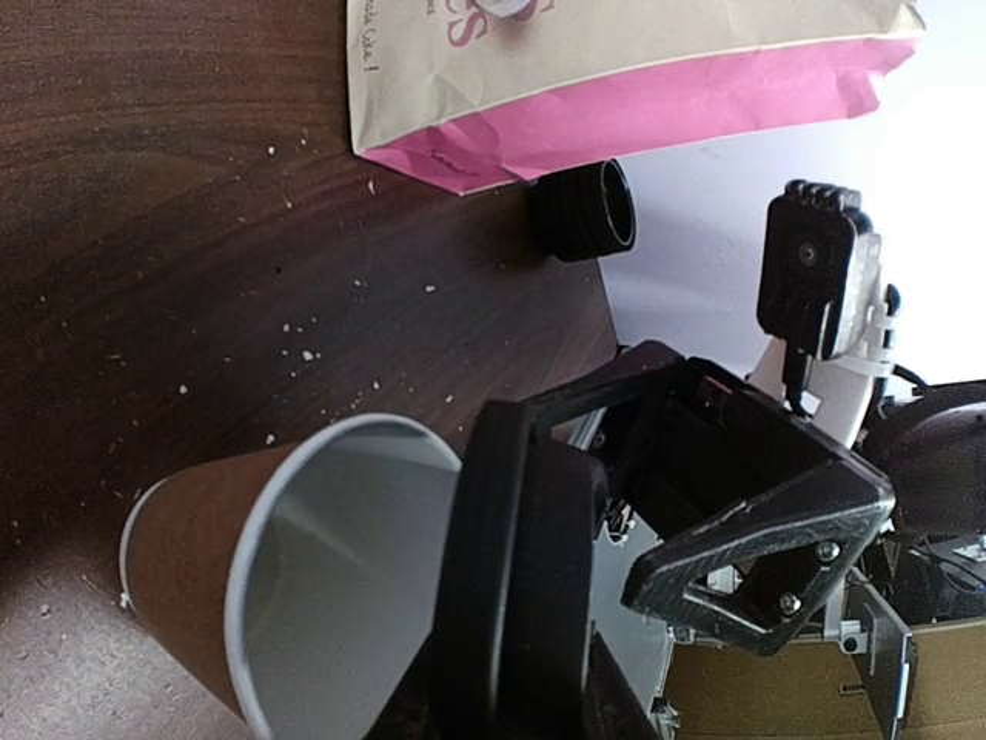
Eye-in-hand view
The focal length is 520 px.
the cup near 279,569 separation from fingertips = 11.5 cm.
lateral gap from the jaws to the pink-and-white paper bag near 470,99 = Left: 2.1 cm.
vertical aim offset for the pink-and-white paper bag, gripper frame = Up: 11.5 cm.
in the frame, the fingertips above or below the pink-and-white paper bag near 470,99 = Below.
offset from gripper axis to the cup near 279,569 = Left: 8.6 cm; down: 4.6 cm.
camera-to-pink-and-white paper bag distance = 20.8 cm.
